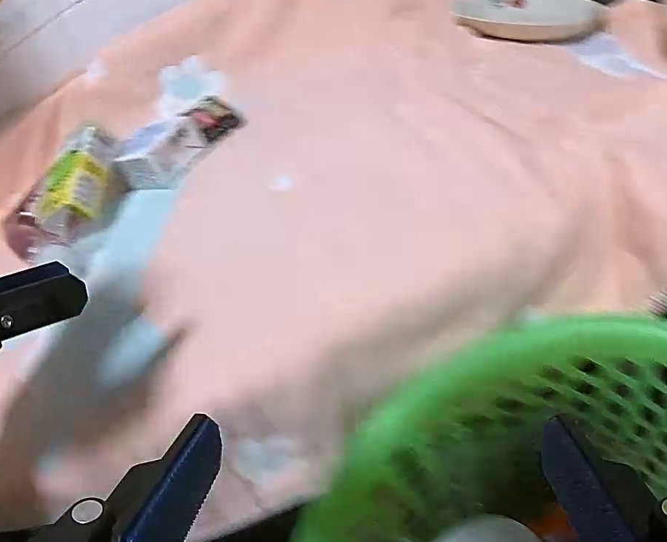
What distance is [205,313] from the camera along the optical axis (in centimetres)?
25.2

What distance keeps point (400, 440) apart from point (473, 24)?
17.16 inches

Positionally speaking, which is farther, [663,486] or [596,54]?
[596,54]

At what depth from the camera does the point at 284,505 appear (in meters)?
0.264

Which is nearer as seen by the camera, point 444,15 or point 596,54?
point 596,54

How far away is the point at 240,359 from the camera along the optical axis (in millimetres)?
219

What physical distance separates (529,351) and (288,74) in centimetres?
42.8

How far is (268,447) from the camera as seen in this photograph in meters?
0.237

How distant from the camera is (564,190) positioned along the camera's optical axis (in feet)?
0.723

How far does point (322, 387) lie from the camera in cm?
22.0

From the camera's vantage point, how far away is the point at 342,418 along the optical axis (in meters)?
0.236

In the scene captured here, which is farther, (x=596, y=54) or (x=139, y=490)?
(x=596, y=54)

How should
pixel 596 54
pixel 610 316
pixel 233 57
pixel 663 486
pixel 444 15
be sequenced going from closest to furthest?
pixel 610 316, pixel 663 486, pixel 596 54, pixel 444 15, pixel 233 57

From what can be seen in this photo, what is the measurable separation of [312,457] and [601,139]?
25.7cm

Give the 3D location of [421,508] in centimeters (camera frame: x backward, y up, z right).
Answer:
(-23.0, -13.7, 4.8)

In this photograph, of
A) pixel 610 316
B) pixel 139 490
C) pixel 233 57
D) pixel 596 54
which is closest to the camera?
pixel 139 490

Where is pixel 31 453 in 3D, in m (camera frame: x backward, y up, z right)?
(-0.220, -0.109, -0.193)

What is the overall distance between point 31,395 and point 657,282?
404 millimetres

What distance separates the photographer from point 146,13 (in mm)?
513

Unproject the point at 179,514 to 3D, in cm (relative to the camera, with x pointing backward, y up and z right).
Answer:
(-8.2, -5.1, -3.4)

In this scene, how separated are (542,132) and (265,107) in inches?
11.94

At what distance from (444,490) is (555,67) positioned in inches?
14.25

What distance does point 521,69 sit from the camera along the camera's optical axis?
35.1cm
